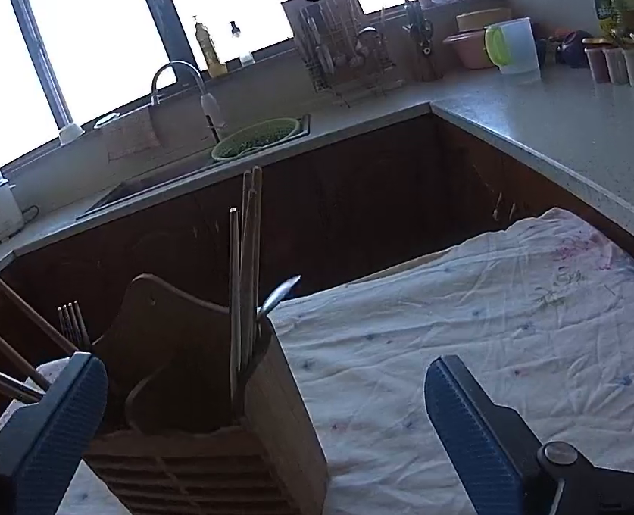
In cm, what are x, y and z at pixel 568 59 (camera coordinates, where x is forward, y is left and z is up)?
(103.8, -69.0, 51.0)

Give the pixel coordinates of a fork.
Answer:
(73, 323)

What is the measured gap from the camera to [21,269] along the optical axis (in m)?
1.377

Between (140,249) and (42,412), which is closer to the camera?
(42,412)

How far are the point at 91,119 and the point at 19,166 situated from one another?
0.416m

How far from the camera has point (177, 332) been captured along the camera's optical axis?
28.1cm

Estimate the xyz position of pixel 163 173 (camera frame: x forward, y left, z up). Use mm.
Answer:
(1653, 570, 313)

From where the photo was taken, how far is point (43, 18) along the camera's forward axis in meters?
1.691

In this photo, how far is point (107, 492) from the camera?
35.0 centimetres

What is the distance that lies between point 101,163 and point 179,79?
0.496 meters

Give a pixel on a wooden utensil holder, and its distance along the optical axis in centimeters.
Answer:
[207, 461], 24.5 centimeters

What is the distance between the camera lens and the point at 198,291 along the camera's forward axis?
141.9 centimetres

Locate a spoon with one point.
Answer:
[278,294]

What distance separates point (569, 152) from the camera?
1.851 ft

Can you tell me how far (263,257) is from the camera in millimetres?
1373

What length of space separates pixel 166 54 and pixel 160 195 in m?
0.863

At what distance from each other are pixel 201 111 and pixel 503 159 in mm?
1262

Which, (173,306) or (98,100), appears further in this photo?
(98,100)

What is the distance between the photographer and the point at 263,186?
1284 mm

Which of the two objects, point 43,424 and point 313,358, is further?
point 313,358
